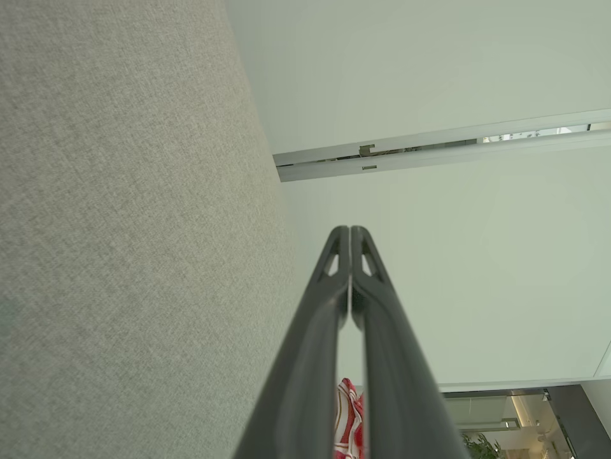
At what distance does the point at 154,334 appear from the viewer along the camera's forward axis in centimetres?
20.4

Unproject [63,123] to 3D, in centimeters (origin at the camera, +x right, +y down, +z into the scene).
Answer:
(-11.8, -5.2, 15.7)

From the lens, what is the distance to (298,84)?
66.4 centimetres

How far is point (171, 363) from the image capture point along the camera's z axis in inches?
8.49

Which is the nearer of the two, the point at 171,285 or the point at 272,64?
the point at 171,285

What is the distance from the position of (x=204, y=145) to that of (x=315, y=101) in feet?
1.55

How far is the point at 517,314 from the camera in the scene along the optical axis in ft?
3.02

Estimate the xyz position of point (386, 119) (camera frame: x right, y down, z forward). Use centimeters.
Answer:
(18.2, -24.7, 66.9)

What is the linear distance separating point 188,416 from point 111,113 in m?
0.20

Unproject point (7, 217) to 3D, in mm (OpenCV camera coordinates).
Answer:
(-123, -5, 135)

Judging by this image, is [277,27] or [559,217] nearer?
[277,27]

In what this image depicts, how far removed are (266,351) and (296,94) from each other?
544 millimetres

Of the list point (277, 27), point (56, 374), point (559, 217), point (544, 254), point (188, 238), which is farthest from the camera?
point (544, 254)

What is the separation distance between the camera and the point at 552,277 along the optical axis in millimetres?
821

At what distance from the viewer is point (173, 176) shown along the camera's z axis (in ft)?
0.75

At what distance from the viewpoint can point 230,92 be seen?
325 millimetres

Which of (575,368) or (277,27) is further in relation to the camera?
(575,368)

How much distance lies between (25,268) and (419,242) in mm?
818

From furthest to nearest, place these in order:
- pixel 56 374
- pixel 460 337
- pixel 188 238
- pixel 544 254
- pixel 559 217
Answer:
pixel 460 337 → pixel 544 254 → pixel 559 217 → pixel 188 238 → pixel 56 374

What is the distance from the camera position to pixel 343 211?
0.82 metres

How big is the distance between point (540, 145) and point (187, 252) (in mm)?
757

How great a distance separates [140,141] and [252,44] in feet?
1.78

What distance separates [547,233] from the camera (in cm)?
74.6
